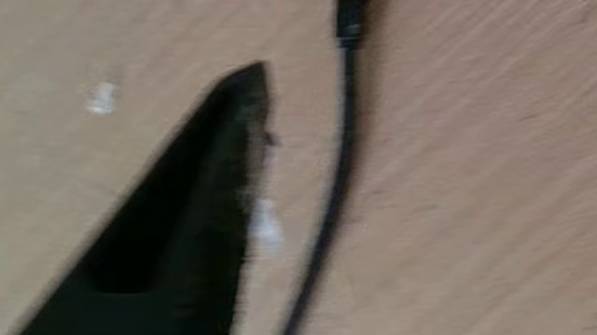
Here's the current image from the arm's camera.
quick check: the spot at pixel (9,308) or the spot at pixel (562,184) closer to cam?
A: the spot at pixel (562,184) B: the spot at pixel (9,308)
A
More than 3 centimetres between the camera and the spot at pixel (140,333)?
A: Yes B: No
A
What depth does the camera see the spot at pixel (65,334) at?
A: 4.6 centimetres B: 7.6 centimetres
B
